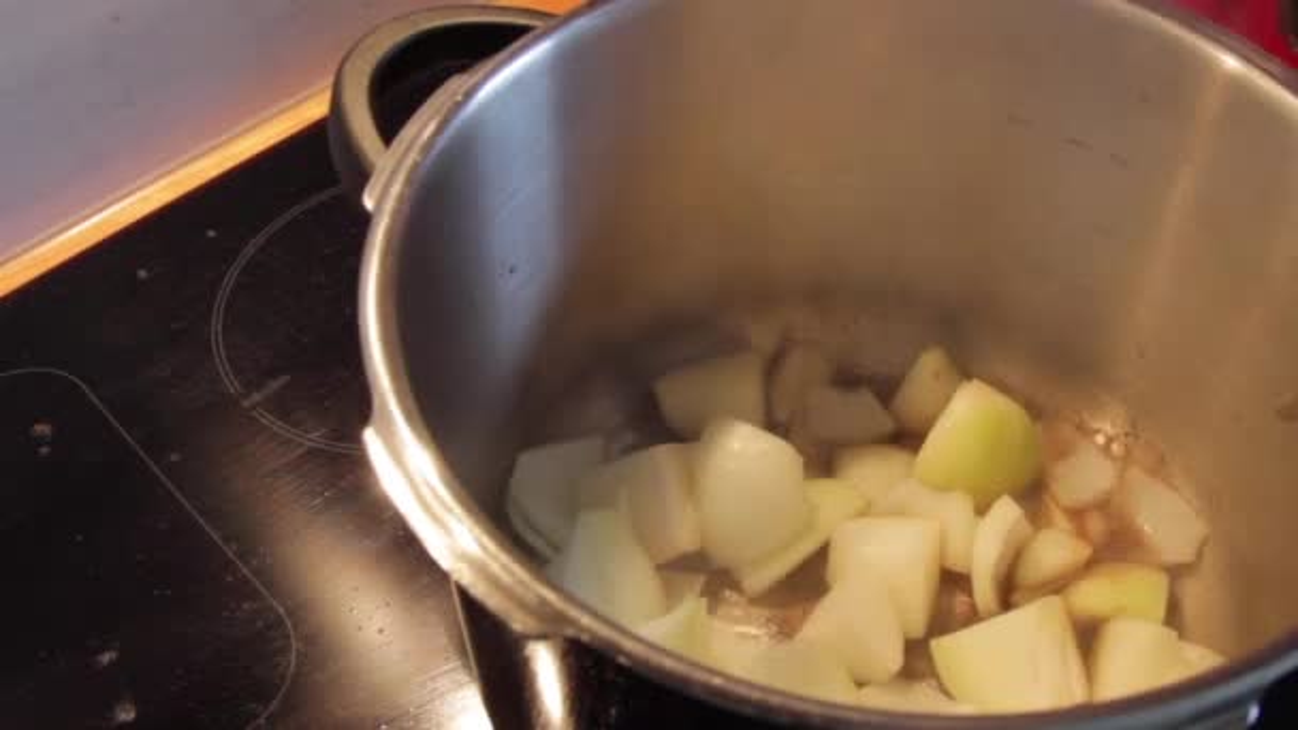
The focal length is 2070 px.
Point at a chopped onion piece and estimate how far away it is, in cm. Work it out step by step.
Position in the image: (1015, 660)
Edges: (934, 664), (1081, 656)
Size in the image = √((1081 − 934)² + (664 − 656)²) = 147 px
Physical size ≈ 3.8 cm
Depth = focal length × physical size ÷ size in the image = 2070 × 3.8 ÷ 147 = 53.5 cm
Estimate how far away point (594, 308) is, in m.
0.592
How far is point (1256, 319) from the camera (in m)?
0.551
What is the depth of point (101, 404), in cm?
58.2
